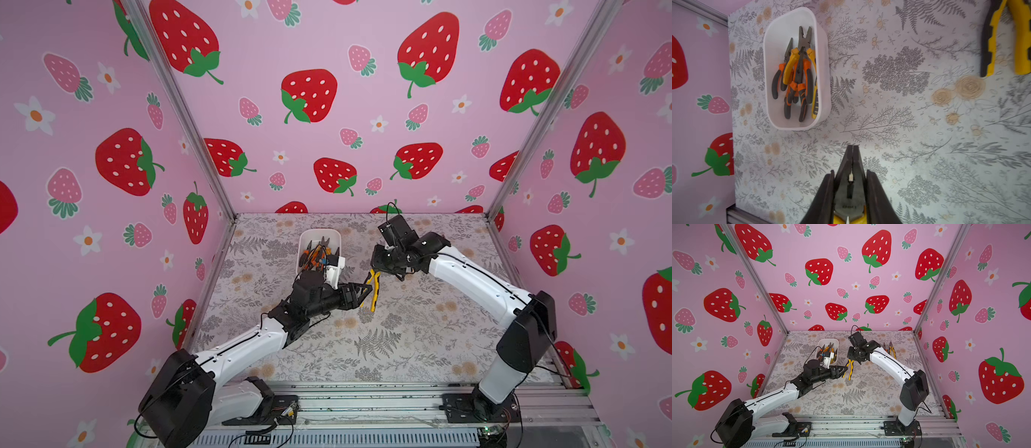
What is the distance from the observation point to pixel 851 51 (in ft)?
0.976

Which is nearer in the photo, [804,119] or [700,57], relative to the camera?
[804,119]

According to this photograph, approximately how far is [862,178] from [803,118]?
0.950 ft

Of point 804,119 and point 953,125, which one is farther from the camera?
point 804,119

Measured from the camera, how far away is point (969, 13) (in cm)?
21.3

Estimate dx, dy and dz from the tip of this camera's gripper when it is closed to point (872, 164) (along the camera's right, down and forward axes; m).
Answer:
(0.052, 0.064, 0.188)

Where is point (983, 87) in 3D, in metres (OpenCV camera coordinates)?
(0.223, -0.033, 0.207)

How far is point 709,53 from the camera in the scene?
488 millimetres

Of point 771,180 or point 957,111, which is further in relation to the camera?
point 771,180

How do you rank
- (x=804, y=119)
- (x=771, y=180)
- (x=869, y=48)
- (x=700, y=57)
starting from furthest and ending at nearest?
(x=700, y=57) → (x=771, y=180) → (x=804, y=119) → (x=869, y=48)

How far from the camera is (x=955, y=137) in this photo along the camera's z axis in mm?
223

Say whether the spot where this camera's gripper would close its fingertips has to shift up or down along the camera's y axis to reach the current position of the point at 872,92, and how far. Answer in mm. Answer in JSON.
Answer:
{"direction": "up", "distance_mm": 86}

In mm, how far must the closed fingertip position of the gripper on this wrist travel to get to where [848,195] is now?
26

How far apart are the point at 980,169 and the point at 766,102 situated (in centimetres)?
45.4

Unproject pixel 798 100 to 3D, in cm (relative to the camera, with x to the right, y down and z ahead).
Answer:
(-14.2, -2.4, 35.7)

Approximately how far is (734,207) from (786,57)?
24.88 inches

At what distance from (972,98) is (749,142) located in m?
0.638

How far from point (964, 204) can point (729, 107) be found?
2.647ft

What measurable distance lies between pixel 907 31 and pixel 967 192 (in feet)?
0.969

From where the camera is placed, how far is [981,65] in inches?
7.95

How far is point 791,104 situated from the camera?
35.5cm

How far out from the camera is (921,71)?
241mm

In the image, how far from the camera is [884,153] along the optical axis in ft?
0.892

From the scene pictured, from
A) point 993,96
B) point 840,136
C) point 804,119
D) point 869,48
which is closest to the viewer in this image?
point 993,96

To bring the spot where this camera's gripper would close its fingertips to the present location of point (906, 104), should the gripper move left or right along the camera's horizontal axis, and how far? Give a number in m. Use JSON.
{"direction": "right", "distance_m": 0.115}

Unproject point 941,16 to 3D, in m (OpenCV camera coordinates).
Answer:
(0.169, -0.158, 0.228)

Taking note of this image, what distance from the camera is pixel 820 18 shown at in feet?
1.078
